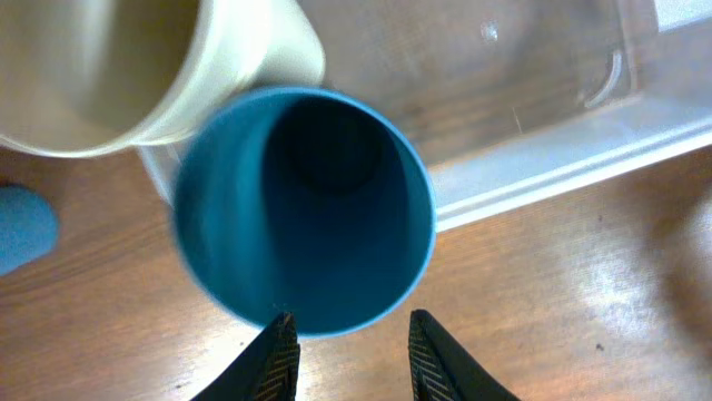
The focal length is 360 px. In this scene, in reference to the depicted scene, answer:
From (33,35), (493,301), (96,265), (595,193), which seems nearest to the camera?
(33,35)

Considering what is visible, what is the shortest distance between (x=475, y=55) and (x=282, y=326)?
0.808 ft

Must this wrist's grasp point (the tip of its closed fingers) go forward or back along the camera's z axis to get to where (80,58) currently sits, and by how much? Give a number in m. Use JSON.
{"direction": "forward", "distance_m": 0.024}

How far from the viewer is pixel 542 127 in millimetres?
267

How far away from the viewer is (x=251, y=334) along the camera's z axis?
1.114ft

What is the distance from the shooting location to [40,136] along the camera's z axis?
0.324 ft

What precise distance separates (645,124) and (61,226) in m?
0.474

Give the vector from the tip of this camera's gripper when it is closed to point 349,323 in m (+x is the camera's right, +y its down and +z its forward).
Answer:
(-0.002, 0.011, 0.036)

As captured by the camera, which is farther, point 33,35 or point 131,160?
point 131,160

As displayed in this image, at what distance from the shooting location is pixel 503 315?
0.308 metres

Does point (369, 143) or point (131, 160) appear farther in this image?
point (131, 160)

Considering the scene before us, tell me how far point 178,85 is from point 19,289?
415 mm

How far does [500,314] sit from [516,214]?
89 millimetres

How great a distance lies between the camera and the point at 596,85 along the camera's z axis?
0.257 meters

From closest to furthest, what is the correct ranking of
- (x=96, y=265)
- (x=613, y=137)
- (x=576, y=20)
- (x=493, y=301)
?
(x=613, y=137)
(x=576, y=20)
(x=493, y=301)
(x=96, y=265)

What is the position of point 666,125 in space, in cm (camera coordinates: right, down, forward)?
(18.0, -4.4, 20.8)

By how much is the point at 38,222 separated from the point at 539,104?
0.428m

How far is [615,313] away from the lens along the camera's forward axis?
0.972 feet

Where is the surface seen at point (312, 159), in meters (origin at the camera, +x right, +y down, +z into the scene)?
(-0.035, -0.032, 0.282)

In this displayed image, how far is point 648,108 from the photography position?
9.59 inches

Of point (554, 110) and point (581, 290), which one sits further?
point (581, 290)

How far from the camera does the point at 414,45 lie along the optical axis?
0.865ft

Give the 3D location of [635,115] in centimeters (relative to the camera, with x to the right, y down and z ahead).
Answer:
(19.0, -5.9, 24.4)

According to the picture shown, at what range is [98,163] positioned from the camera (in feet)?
1.029

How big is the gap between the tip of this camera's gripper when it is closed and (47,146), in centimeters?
9.6

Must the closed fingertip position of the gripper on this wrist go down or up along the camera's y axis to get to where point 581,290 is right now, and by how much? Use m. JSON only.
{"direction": "down", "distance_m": 0.039}

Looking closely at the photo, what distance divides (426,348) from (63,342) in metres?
0.444
